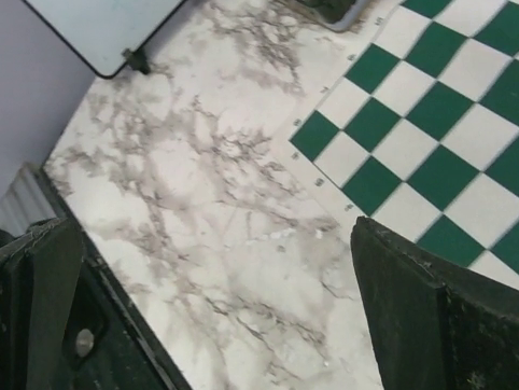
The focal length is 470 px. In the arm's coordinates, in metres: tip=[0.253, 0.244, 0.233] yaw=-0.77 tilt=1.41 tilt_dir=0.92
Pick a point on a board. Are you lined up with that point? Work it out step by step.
Board: at (492, 133)
Where the gripper would land if lowered straight down: (434, 324)
Gap right in the image ≈ 0.065 m
Gap up in the image ≈ 0.116 m
Image right, in the arm's axes = (cos(yaw), sin(yaw)) = (cos(-0.77), sin(-0.77)) = (0.718, -0.696)
Image up, in the arm's axes = (-sin(yaw), cos(yaw)) = (0.696, 0.718)
Move = gap right · image right + gap up · image up = 0.065 · (0.718, -0.696) + 0.116 · (0.696, 0.718) = (0.127, 0.038) m
Target = tip + move = (0.253, 0.244) + (0.127, 0.038) = (0.380, 0.282) m
Length of the move = √(0.127² + 0.038²) = 0.133 m
Lined up (within 0.02 m)? 0.133 ≥ 0.02, so no
